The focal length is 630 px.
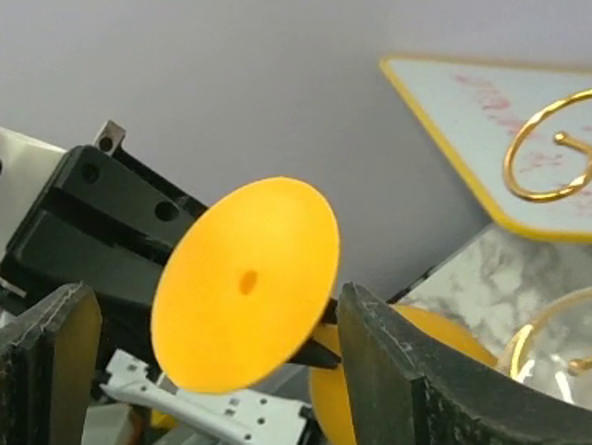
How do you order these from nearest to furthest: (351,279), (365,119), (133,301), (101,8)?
(133,301) < (101,8) < (365,119) < (351,279)

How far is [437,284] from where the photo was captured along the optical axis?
78.2cm

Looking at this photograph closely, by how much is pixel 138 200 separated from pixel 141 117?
18.76 inches

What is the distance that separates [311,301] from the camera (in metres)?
0.176

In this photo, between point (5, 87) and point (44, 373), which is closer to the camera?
point (44, 373)

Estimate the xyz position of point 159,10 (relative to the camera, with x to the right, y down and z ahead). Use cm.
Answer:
(-14.0, -21.7, 62.8)

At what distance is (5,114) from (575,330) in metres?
0.633

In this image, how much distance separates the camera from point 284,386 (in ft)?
2.852

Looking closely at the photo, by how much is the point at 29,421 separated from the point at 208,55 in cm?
60.3

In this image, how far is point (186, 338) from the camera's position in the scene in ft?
0.653

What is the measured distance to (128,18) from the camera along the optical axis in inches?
24.74

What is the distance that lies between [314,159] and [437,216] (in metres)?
0.184

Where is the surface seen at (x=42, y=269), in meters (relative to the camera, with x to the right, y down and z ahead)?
(-0.093, 0.017, 0.223)

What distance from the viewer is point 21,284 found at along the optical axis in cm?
23.2

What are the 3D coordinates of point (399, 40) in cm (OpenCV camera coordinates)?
(11.0, -19.5, 68.3)

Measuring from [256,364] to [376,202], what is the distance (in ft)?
2.051

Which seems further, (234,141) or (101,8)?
(234,141)

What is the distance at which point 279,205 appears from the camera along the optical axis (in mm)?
206

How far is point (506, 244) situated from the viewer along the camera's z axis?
29.22 inches

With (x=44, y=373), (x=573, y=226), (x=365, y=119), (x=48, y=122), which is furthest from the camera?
(x=365, y=119)

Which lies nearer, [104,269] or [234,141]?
[104,269]

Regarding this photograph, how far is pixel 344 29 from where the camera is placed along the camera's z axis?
668 mm

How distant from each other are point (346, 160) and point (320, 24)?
0.165 metres
